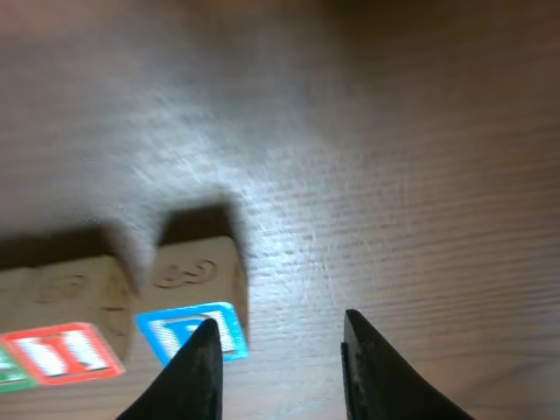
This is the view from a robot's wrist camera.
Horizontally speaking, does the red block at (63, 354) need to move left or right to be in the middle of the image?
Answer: Right
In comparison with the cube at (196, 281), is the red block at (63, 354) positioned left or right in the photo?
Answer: Left
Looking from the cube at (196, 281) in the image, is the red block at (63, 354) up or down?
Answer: Down
